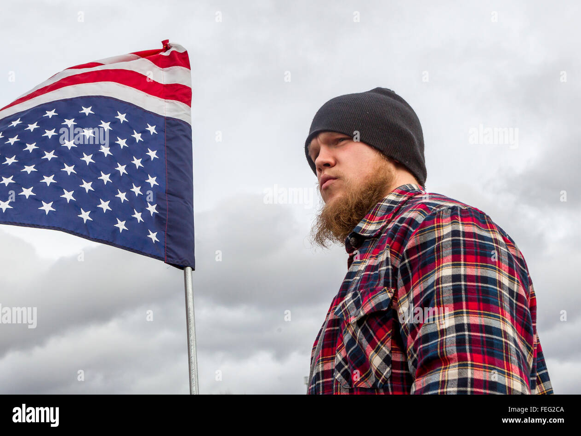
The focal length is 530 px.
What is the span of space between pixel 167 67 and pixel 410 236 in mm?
4695

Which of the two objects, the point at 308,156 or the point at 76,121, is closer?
the point at 308,156

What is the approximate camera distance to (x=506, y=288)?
76.2 inches

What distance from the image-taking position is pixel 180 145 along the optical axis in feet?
18.7

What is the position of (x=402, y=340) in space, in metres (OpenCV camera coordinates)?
(0.43, 0.47, 2.06)

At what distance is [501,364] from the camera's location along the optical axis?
5.81 feet

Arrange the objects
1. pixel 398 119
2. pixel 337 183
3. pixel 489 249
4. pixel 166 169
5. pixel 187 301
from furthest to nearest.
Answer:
pixel 166 169, pixel 187 301, pixel 398 119, pixel 337 183, pixel 489 249

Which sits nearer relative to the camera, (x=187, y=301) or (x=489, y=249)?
(x=489, y=249)

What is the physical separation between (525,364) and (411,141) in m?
2.02

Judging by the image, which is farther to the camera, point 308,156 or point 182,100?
point 182,100

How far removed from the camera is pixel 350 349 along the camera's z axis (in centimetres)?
222

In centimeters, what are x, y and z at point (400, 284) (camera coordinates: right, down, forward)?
(44, 27, 213)

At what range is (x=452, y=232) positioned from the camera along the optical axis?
2036 millimetres

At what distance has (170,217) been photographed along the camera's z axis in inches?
202

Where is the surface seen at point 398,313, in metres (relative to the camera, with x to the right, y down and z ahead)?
(0.42, 0.37, 2.09)

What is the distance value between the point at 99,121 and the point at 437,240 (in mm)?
4519

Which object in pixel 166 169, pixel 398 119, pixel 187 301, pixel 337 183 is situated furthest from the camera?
pixel 166 169

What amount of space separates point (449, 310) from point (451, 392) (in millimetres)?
289

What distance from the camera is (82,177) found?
510 cm

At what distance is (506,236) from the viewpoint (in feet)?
7.00

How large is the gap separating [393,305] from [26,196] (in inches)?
154

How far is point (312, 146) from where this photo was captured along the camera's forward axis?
11.8ft

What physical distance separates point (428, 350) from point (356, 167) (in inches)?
61.3
